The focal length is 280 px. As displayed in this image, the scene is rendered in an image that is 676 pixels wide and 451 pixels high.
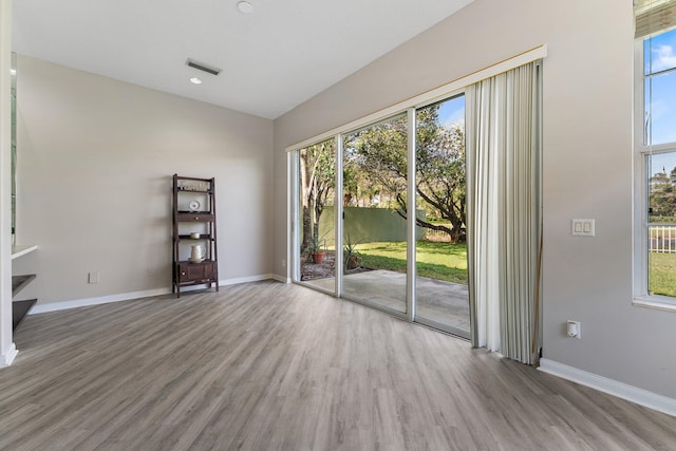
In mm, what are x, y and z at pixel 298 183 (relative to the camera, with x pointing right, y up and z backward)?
(-692, 738, -4926)

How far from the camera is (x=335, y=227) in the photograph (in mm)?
4031

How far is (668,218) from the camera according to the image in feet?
5.57

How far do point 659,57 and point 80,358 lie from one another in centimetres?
453

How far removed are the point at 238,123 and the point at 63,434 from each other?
4.48 meters

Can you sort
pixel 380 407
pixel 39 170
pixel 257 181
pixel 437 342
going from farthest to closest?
pixel 257 181 → pixel 39 170 → pixel 437 342 → pixel 380 407

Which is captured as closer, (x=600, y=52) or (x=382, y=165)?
(x=600, y=52)

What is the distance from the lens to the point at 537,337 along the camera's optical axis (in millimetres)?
2104

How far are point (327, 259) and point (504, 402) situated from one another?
9.61ft

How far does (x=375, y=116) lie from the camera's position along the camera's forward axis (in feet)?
11.0

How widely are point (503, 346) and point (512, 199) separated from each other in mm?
1177

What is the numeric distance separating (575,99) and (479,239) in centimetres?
116

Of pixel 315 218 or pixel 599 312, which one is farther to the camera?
pixel 315 218

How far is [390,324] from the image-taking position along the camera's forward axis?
298 cm

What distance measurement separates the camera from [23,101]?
327 cm

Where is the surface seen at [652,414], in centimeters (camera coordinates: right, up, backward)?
(176, -106, -158)

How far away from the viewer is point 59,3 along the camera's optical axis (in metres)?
2.46

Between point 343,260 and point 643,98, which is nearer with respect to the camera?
point 643,98

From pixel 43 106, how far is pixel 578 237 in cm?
556

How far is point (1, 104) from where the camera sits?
206 cm

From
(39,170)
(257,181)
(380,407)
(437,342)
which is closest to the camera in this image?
(380,407)

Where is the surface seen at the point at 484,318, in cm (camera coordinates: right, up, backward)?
(124, -79, -239)

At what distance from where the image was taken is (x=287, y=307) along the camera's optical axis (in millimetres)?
3586
